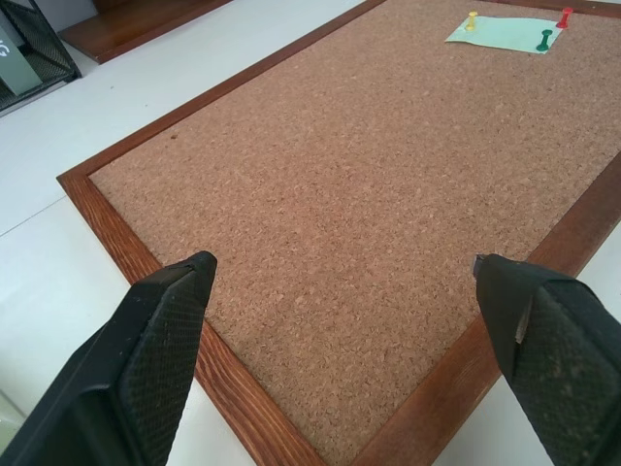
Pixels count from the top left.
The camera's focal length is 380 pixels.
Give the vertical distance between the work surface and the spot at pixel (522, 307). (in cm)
8 centimetres
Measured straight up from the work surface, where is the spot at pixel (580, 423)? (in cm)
8 centimetres
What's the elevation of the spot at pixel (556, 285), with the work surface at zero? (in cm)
9 centimetres
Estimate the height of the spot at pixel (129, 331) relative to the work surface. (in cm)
10 centimetres
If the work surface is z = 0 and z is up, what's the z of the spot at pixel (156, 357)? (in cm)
9 centimetres
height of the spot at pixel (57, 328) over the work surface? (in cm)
0 centimetres
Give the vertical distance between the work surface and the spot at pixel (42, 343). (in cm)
0 centimetres
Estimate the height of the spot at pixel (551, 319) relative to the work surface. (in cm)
8 centimetres
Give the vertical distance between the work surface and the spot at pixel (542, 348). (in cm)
8 centimetres
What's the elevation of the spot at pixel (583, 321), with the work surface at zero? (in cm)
9 centimetres
